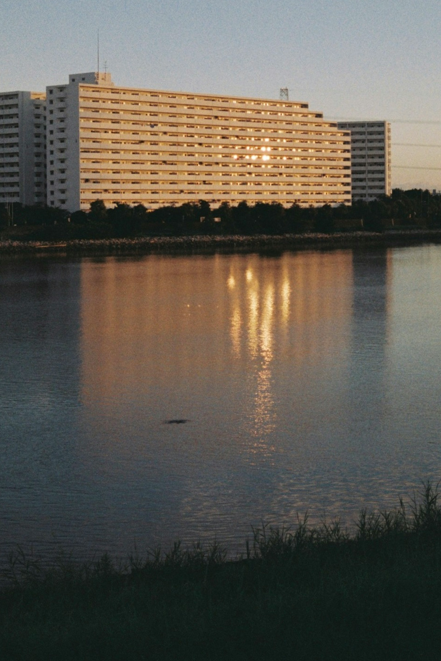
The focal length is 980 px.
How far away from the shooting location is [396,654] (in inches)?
274

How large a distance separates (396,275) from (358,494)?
183ft

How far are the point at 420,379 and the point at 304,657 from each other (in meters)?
19.9

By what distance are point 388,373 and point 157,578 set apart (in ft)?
61.1

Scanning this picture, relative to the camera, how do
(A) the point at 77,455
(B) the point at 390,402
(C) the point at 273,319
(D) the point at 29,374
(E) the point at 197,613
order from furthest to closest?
(C) the point at 273,319 → (D) the point at 29,374 → (B) the point at 390,402 → (A) the point at 77,455 → (E) the point at 197,613

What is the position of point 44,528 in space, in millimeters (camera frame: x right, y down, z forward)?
(-2379, 2673, 13496)

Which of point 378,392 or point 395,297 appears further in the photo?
point 395,297

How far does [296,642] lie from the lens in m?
7.21

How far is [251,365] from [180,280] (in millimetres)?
39545

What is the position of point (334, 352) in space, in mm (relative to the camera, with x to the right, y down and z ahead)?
(3738, 712, 32175)

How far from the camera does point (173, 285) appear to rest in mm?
63655

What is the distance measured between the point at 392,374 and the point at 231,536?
603 inches

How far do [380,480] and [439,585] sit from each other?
737 cm

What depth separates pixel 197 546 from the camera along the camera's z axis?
11456mm

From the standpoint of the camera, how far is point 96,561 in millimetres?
11336

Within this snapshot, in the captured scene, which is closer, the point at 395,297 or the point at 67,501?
the point at 67,501

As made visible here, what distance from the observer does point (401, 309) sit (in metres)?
45.4

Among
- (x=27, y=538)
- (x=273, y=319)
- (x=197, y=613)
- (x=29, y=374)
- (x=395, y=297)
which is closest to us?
(x=197, y=613)

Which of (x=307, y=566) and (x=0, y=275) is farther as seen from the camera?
(x=0, y=275)

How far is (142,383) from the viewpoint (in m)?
26.8

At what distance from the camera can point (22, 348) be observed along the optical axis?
34.3 m

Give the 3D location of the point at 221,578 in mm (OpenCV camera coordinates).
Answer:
(8, 2289, 9280)

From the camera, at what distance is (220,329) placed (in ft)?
130
